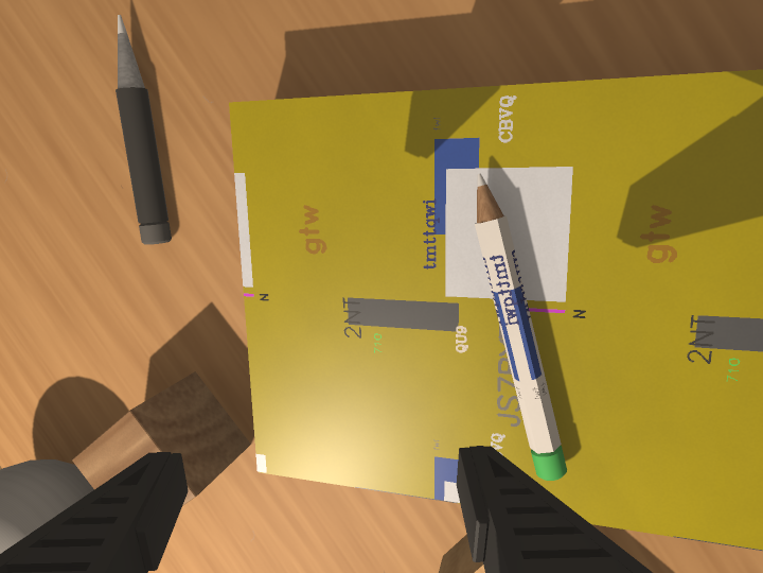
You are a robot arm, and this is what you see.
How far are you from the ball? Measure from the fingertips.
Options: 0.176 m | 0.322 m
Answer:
0.176 m
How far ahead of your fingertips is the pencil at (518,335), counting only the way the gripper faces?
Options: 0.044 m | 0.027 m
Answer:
0.044 m
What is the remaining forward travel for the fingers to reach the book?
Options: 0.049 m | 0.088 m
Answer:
0.049 m
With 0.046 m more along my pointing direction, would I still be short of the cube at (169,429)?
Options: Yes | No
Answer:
Yes
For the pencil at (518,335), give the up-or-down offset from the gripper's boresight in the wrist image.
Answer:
Up by 0.009 m
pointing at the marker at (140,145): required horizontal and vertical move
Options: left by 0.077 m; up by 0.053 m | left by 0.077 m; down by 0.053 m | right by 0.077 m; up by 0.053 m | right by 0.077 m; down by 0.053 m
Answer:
left by 0.077 m; up by 0.053 m
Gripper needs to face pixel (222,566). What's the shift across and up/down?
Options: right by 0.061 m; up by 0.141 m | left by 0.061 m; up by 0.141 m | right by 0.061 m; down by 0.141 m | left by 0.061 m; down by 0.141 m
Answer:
left by 0.061 m; down by 0.141 m
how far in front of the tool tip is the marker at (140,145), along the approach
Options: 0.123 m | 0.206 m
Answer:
0.123 m
